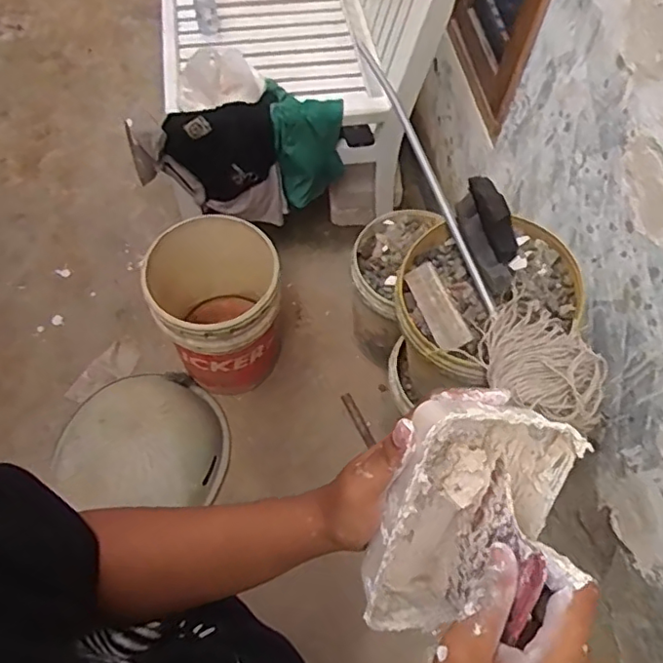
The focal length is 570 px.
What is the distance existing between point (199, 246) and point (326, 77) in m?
0.76

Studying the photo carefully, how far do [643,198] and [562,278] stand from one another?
176 millimetres

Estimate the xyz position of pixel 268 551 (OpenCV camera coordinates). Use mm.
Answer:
(-45, 156, 406)

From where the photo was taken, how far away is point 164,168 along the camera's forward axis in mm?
1554

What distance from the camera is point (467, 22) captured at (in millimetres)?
1570

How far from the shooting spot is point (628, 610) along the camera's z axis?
106.7 cm

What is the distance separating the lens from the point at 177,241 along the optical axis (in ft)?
4.75

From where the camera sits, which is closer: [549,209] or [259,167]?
[549,209]

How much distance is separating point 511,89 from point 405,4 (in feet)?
1.37

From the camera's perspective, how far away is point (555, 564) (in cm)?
30.1

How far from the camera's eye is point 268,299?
4.343ft

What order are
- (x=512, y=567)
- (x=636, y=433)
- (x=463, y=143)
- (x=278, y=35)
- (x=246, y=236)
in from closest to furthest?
(x=512, y=567)
(x=636, y=433)
(x=246, y=236)
(x=463, y=143)
(x=278, y=35)

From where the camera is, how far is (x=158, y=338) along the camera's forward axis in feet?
5.76

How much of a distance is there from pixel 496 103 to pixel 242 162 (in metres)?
0.67

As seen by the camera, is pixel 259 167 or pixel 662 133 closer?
pixel 662 133

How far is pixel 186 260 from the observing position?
1.52 meters

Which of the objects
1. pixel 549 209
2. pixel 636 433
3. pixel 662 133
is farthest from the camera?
pixel 549 209

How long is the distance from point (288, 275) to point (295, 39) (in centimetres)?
81.2

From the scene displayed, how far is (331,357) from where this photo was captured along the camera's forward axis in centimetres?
169.6

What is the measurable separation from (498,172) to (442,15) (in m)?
0.38

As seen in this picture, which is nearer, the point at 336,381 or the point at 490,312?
the point at 490,312

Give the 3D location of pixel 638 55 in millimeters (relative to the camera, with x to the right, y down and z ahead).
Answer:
(476, -429, 888)

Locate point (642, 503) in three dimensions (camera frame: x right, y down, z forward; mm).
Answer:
(534, 296, 983)
